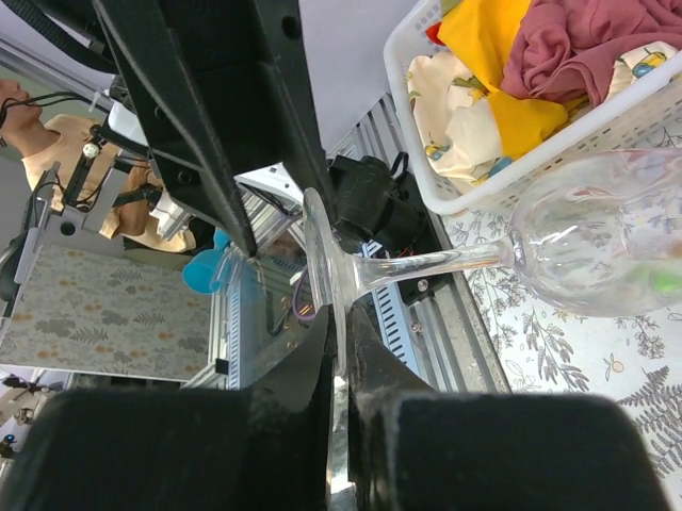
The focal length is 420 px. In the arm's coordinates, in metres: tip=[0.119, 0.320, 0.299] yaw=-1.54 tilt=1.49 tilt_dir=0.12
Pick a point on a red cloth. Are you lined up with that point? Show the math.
Red cloth: pixel (569, 42)
Going straight down, the gripper lands at: (619, 426)
Gap right in the image ≈ 0.090 m, after correcting for the viewing angle (in raw pixels, the point is left of the landing spot)
Gap up in the image ≈ 0.276 m
Image right, in the arm's axes = (cos(yaw), sin(yaw)) = (cos(-1.54), sin(-1.54)) = (0.031, -1.000)
Image up, in the arm's axes = (-sin(yaw), cos(yaw)) = (1.000, 0.031)
Move = gap right * image right + gap up * image up = 0.090 * (0.031, -1.000) + 0.276 * (1.000, 0.031) = (0.279, -0.081) m
Goal = tip + move = (0.119, 0.320) + (0.279, -0.081) = (0.398, 0.239) m
Distance to move = sqrt(0.279^2 + (-0.081)^2) = 0.291 m
Lined up (within 0.02 m)? 0.291 >= 0.02, so no
